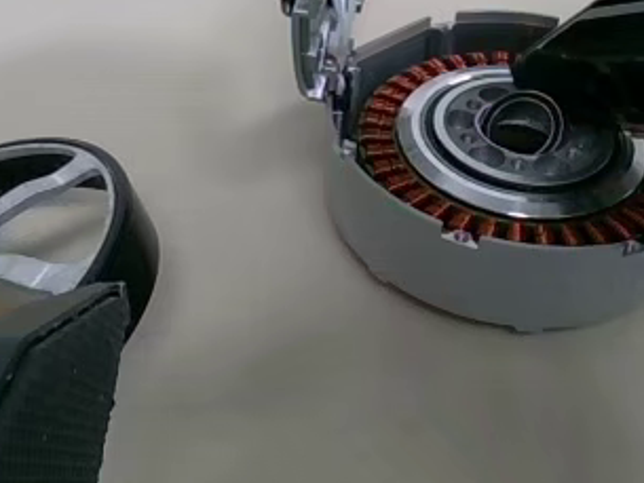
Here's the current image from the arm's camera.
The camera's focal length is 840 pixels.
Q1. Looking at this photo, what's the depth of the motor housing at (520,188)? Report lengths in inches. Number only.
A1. 7.1

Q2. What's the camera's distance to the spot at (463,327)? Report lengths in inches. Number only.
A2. 7.1

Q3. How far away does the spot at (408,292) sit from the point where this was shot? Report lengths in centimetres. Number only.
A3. 18.4

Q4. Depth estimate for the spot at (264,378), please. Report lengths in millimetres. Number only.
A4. 166

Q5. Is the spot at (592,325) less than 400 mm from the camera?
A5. yes

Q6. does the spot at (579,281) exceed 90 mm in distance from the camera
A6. yes

